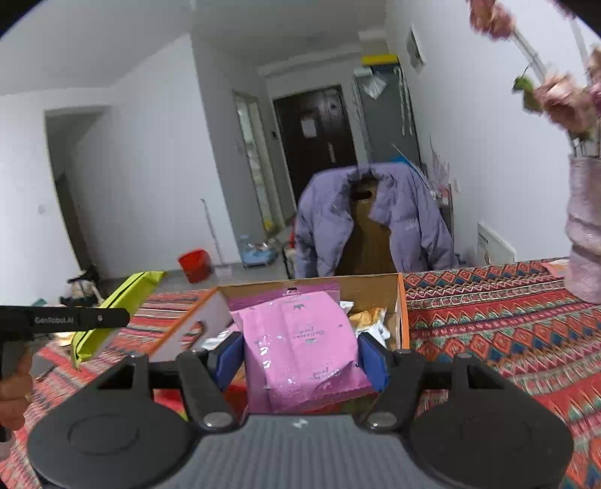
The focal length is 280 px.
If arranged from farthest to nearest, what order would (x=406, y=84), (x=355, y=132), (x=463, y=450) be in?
(x=355, y=132) → (x=406, y=84) → (x=463, y=450)

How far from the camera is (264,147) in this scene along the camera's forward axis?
3.859 m

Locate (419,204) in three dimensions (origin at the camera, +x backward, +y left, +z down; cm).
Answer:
(-100.6, -46.1, -26.2)

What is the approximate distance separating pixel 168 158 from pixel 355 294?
9.651 ft

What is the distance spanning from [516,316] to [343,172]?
904 mm

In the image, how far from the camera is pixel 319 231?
1179 mm

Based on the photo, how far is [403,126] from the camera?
2422 mm

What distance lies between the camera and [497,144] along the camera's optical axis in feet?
2.687

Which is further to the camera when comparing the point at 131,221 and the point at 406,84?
the point at 131,221

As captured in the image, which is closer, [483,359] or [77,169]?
[483,359]

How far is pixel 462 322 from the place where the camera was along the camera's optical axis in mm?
362

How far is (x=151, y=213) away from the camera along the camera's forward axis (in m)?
2.942

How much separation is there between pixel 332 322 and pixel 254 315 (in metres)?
0.041

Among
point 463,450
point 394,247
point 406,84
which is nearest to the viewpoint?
point 463,450

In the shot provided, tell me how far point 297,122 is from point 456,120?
3500 mm

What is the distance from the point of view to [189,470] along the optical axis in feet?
0.126

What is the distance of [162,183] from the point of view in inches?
108.20

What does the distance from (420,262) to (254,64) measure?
414.5 cm

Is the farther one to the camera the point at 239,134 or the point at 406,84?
the point at 239,134

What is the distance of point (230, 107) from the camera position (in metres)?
2.853

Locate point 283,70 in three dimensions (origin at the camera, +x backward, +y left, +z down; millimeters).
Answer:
(-3635, 297, -3233)

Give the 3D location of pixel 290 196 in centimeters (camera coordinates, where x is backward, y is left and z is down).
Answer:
(-464.9, 20.0, -127.3)

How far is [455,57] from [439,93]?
0.457 m
